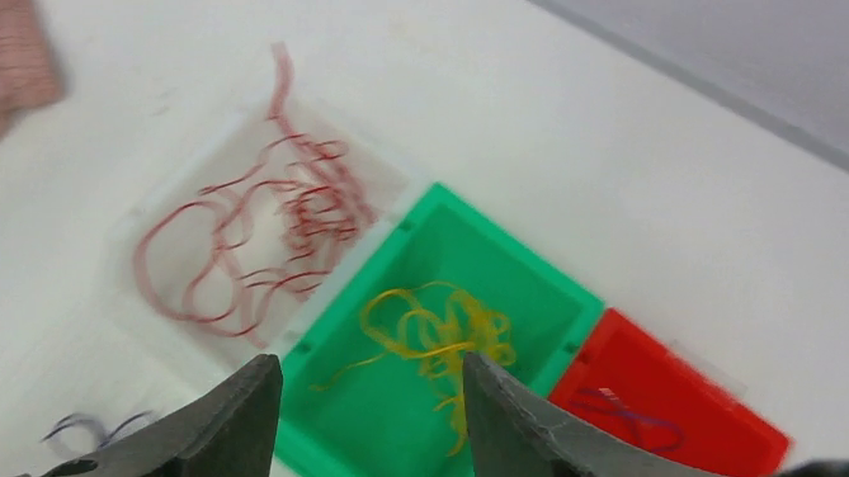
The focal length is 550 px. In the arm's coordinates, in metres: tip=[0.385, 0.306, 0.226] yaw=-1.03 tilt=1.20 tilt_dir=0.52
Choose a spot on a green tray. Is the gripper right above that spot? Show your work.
Green tray: pixel (367, 439)
Spot straight below the gripper: (353, 429)
Error right in the picture: about 0.009 m
Error up in the picture: about -0.007 m
Picture right, in the arm's axes = (cos(yaw), sin(yaw)) = (cos(-1.03), sin(-1.03)) = (0.515, -0.857)
Picture up, in the arm's axes = (-sin(yaw), cos(yaw)) = (0.857, 0.515)
Move = error right * picture right + error up * picture up = 0.009 * (0.515, -0.857) + (-0.007) * (0.857, 0.515) = (-0.001, -0.011) m
Target = tip + move = (0.385, 0.306) + (-0.001, -0.011) = (0.384, 0.295) m
Distance to move = sqrt((-0.001)^2 + (-0.011)^2) = 0.011 m
Lined up (within 0.02 m)? 0.011 < 0.02, so yes
